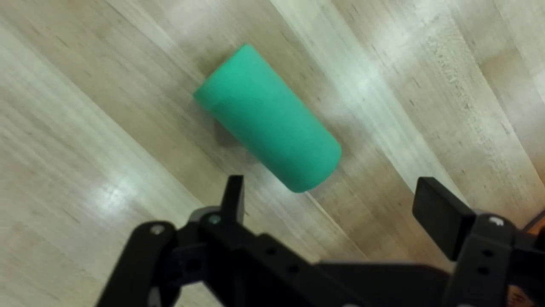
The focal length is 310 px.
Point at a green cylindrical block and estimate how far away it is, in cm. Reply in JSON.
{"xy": [247, 96], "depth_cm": 14.3}
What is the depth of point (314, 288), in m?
0.07
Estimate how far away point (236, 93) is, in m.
0.14
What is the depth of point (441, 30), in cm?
18.5
